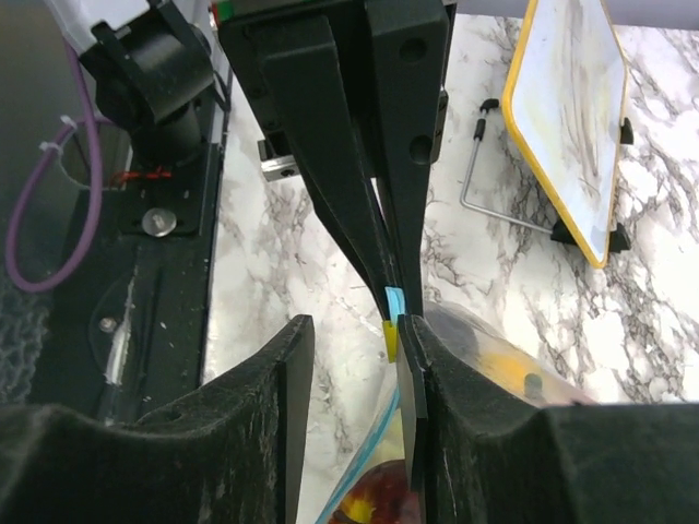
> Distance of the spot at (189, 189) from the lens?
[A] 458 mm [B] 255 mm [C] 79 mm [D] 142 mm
[A]
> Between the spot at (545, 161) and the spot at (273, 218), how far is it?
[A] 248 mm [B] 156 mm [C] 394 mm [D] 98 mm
[A]
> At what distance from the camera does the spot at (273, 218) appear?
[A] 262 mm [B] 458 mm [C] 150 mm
[B]
